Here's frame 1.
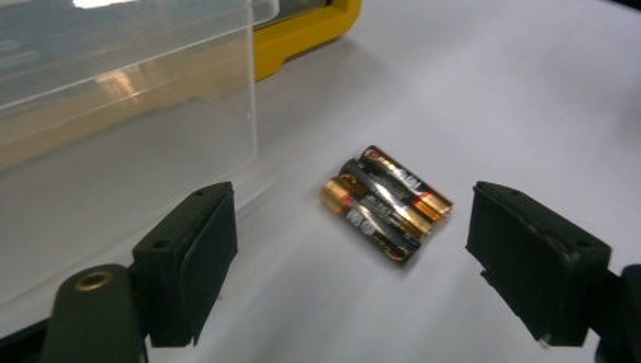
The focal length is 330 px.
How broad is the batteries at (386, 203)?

Roughly 50 mm

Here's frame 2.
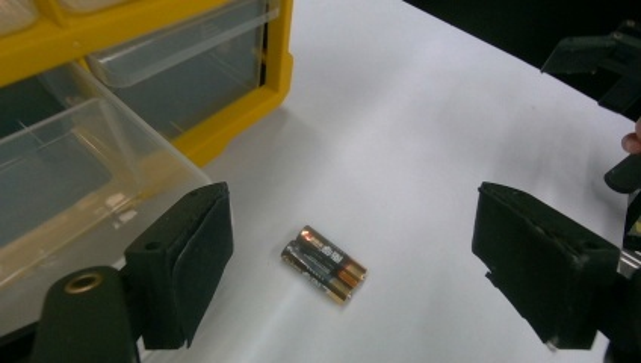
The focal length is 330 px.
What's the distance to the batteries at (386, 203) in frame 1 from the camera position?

Roughly 150 mm

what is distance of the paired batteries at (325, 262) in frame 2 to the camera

Roughly 206 mm

